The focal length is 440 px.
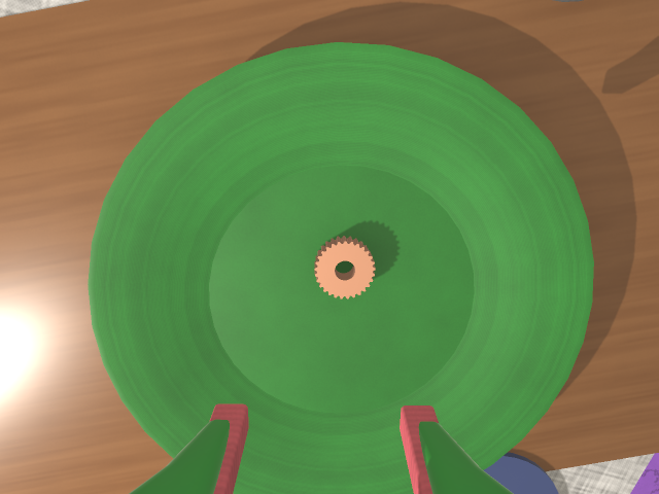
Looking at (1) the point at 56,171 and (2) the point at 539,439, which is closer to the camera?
(1) the point at 56,171

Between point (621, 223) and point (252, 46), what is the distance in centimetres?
20.0

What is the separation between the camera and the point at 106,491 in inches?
10.15

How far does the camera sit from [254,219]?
21.3cm

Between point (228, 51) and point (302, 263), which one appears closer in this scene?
point (228, 51)

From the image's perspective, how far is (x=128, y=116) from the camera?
0.202 meters

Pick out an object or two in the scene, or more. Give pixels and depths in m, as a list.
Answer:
- gear (350, 278): 0.211 m
- plate (256, 232): 0.214 m

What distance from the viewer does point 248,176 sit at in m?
0.204

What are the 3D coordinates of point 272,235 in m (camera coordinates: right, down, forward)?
(-0.028, -0.006, 0.215)

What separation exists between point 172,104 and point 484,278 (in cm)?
17.2

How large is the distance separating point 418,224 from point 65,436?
0.227 m

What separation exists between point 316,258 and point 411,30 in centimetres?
11.2

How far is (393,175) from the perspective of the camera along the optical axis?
0.209m

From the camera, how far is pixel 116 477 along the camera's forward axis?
0.837ft

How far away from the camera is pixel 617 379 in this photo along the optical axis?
0.248 meters

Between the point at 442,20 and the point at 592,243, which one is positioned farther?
the point at 592,243

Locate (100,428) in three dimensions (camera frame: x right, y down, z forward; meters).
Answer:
(-0.128, 0.102, 0.246)

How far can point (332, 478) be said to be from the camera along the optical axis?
240mm
